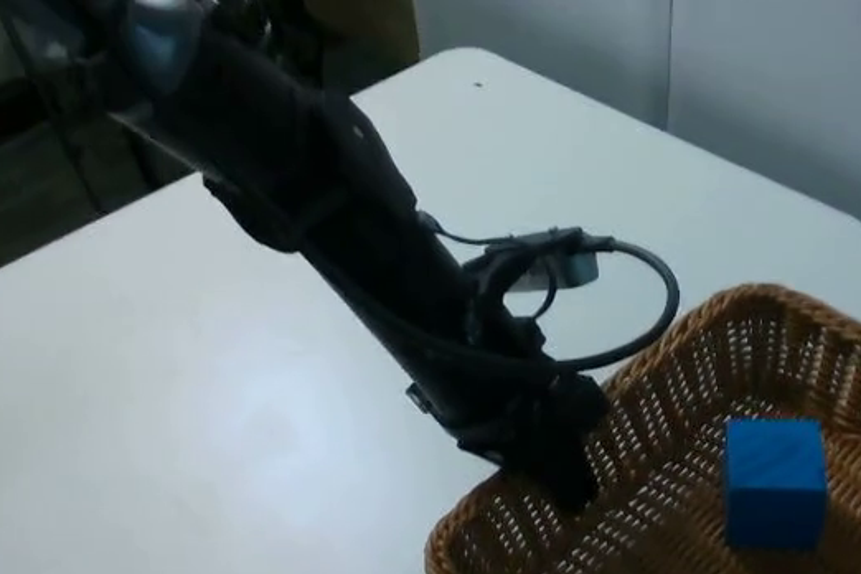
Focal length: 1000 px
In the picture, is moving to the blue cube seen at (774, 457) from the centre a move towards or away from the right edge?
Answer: towards
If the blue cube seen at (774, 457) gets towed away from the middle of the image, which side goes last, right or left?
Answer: left
